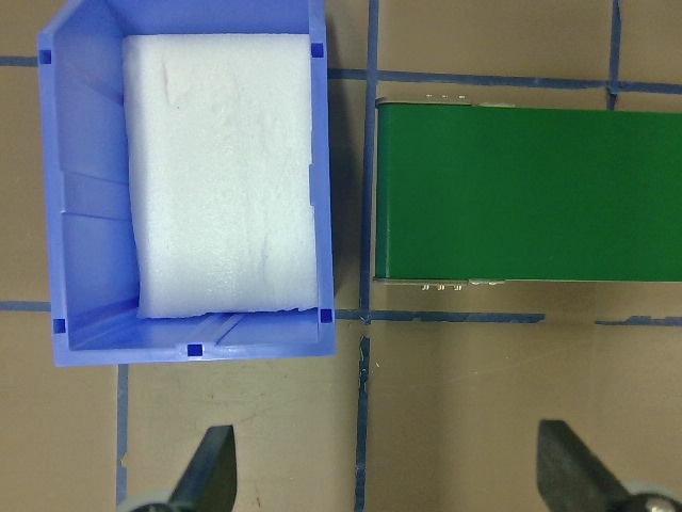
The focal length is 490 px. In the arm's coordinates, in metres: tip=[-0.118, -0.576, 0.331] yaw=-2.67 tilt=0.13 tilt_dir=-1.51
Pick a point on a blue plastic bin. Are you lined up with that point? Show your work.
Blue plastic bin: pixel (98, 330)
Going straight down, the gripper lands at: (342, 316)
Offset right in the image ≈ -0.199 m
Offset up in the image ≈ 0.006 m, ignoring height (the point only appears below the landing spot because of the viewpoint)
Image right, in the arm's axes = (cos(yaw), sin(yaw)) = (cos(-2.67), sin(-2.67)) = (-0.891, -0.454)
Image up, in the arm's axes = (-sin(yaw), cos(yaw)) = (0.454, -0.891)
Move = offset right × image right + offset up × image up = -0.199 × (-0.891, -0.454) + 0.006 × (0.454, -0.891) = (0.180, 0.085) m
New position = tip + move = (-0.118, -0.576) + (0.180, 0.085) = (0.062, -0.491) m
Length of the move = √(0.180² + 0.085²) = 0.199 m
Lined up (within 0.02 m)? 0.199 ≥ 0.02, so no
